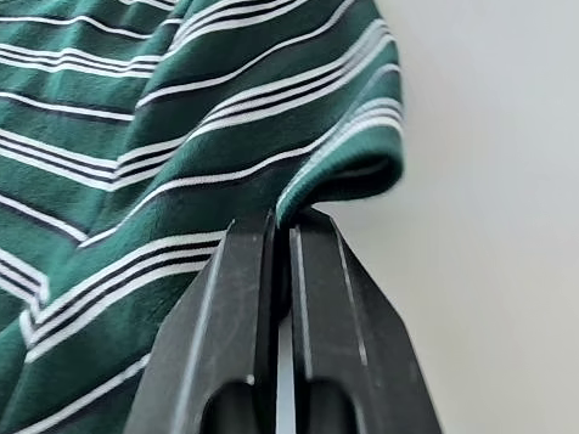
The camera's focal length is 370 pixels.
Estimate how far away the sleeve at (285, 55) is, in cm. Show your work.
Actual size ≈ 6.1 cm
Opposite edges: (200, 93), (378, 15)
Size in pixels = √((378 − 200)² + (93 − 15)²) = 194 px
Distance from the camera = focal length × actual size ÷ size in pixels = 370 × 6.1 ÷ 194 = 11.6 cm
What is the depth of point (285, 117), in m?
0.10
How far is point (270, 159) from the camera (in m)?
0.10
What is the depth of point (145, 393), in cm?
5.6
